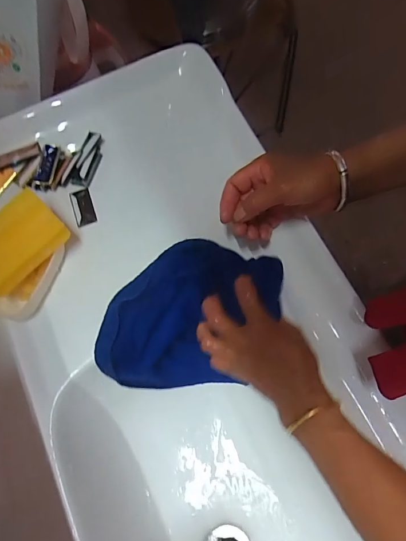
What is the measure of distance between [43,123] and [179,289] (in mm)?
295

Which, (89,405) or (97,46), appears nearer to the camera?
(89,405)

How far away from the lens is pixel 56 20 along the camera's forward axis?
58.8 cm

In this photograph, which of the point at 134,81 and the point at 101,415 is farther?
the point at 134,81

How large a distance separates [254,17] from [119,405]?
4.008 ft

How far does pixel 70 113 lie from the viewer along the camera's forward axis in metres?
0.511

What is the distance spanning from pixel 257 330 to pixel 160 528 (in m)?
0.290

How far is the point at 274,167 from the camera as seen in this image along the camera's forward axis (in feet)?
1.245

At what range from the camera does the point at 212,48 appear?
1215mm

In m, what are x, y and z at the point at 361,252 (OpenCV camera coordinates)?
(0.559, -0.052, 1.325)

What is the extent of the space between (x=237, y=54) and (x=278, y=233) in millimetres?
1034

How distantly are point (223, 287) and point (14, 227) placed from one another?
0.236 m

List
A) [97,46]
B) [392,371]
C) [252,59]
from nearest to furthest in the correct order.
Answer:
[392,371]
[97,46]
[252,59]

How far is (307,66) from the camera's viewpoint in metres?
1.527

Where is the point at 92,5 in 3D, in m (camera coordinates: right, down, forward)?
(-0.311, -0.729, 1.135)

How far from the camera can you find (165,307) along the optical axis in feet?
1.342

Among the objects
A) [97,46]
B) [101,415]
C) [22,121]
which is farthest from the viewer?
[97,46]

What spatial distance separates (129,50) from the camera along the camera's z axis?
1343 millimetres

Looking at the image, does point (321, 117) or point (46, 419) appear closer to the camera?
point (46, 419)

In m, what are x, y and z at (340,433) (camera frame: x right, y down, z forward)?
(0.120, 0.144, 0.308)

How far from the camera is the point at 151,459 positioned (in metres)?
0.459

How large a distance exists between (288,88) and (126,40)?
63.5cm

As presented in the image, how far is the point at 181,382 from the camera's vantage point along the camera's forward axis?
0.466 meters
